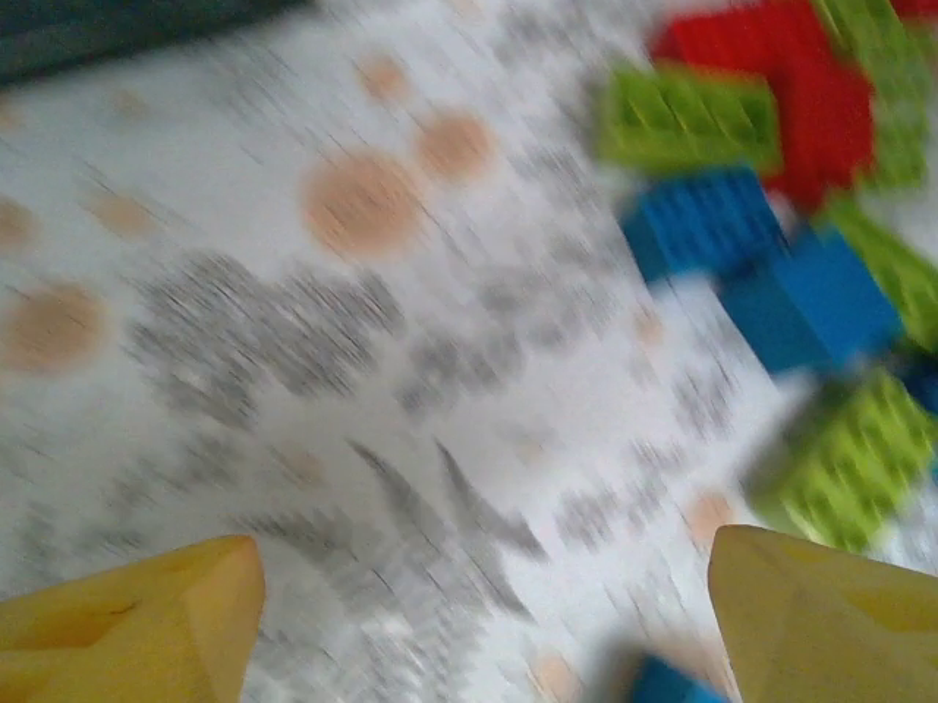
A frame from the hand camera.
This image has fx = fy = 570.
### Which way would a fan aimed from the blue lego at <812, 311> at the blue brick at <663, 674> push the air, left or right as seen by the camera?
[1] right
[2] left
2

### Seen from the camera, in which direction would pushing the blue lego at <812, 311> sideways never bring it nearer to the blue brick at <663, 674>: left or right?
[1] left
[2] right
2

